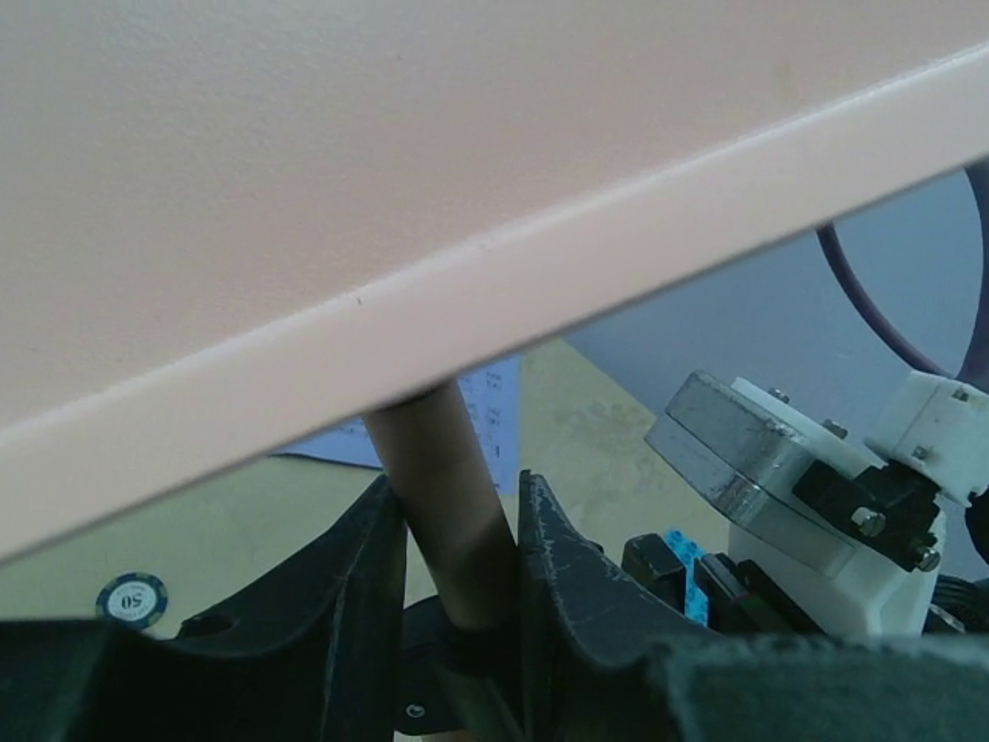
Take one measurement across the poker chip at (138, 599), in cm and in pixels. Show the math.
Actual size ≈ 4.1 cm
Edges: (105, 587), (166, 610)
Size in the image = √((166 - 105)² + (610 - 587)²) = 65 px
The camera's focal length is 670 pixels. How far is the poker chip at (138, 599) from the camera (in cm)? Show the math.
Distance = focal length × actual size / size in the image = 670 × 4.1 / 65 = 42.3 cm
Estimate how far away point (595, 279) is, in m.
0.091
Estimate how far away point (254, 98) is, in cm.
9.3
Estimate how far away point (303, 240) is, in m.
0.095
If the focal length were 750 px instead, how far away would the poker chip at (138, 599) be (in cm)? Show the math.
Distance = focal length × actual size / size in the image = 750 × 4.1 / 65 = 47.3 cm
